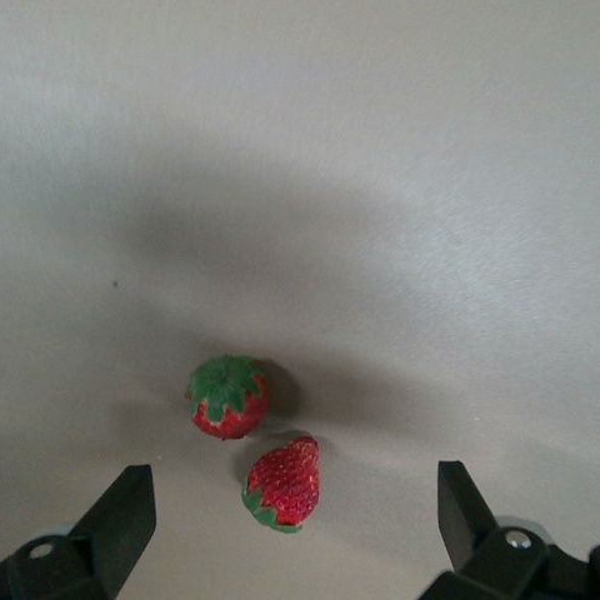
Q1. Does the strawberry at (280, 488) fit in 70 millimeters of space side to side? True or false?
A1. True

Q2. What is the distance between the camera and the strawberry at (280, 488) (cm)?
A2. The range from the camera to the strawberry at (280, 488) is 18 centimeters.

